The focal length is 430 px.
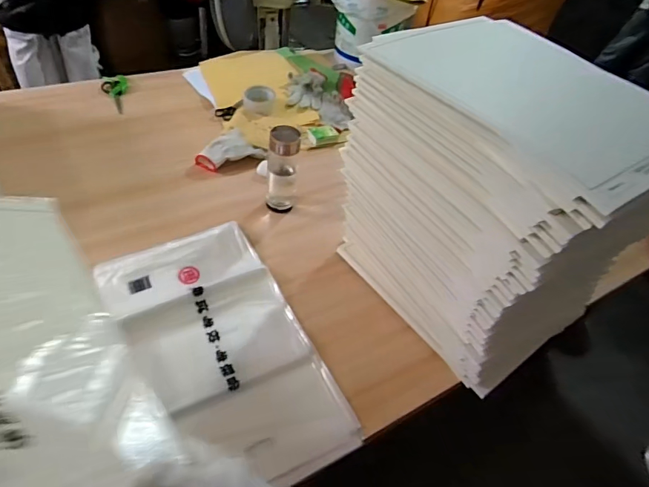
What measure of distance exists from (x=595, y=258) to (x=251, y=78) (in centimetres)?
99.8

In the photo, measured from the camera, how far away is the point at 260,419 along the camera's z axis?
0.631 metres

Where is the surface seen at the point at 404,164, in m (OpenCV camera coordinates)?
(0.115, -0.116, 0.629)

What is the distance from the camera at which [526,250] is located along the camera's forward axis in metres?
0.484

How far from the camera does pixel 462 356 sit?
2.214 ft

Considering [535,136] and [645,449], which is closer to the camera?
[535,136]

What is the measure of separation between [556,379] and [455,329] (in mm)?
1050

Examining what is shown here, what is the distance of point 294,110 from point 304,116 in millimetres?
36

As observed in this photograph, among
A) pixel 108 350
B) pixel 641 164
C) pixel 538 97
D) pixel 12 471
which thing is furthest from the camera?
pixel 538 97

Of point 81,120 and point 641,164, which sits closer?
point 641,164

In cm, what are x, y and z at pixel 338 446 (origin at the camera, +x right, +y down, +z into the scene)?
(1.9, 29.1, 62.7)

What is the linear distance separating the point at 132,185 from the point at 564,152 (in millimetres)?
847

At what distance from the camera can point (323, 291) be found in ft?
2.720

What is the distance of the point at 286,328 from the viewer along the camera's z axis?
74.4cm

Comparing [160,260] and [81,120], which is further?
[81,120]

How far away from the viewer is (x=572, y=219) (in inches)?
17.17

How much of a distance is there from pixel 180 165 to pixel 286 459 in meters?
0.700

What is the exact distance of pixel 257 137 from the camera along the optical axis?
1138 millimetres

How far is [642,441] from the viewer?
138.8 cm

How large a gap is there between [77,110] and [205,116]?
323 mm

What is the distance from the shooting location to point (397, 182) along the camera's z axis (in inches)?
25.99

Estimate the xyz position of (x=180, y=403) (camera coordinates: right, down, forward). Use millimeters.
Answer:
(-208, 229, 615)

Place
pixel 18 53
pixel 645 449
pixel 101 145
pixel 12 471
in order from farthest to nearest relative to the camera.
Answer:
pixel 18 53 → pixel 645 449 → pixel 101 145 → pixel 12 471
